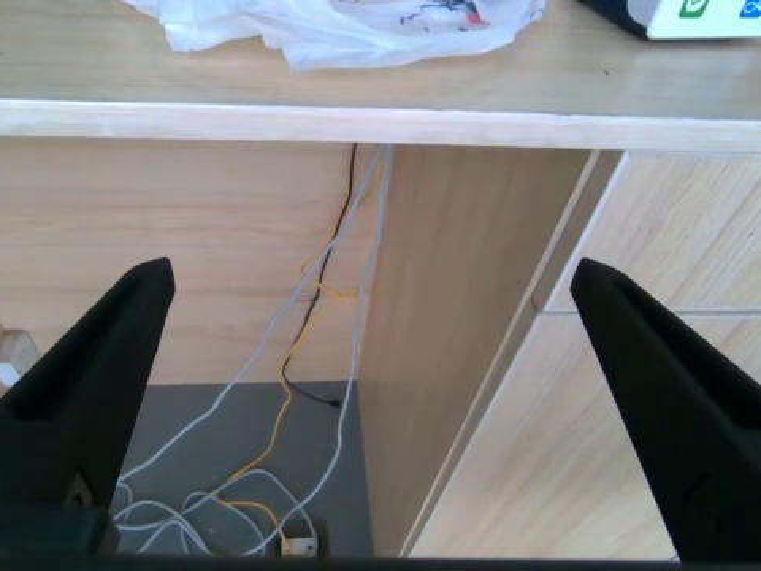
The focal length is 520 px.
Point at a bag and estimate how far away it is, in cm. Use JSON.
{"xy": [330, 32], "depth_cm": 24.3}
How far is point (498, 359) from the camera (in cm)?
44.0
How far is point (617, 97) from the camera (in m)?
0.227
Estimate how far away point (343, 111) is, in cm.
20.2
